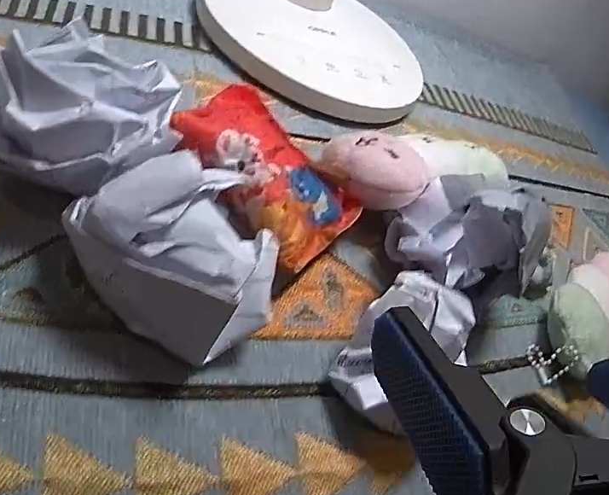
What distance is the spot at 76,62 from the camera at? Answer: Maybe 13.8 cm.
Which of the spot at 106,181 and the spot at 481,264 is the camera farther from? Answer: The spot at 481,264 sits farther back.
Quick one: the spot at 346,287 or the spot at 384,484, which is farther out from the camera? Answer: The spot at 346,287 is deeper.
